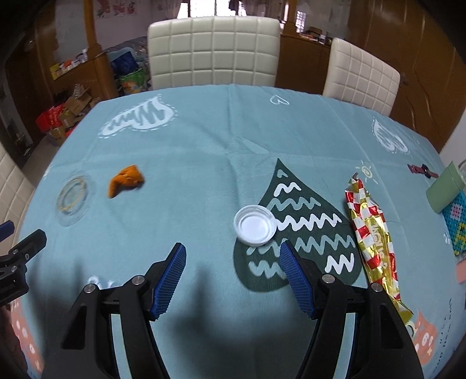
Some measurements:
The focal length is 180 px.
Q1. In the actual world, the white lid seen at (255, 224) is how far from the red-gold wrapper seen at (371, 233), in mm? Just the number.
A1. 134

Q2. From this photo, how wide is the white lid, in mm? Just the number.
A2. 40

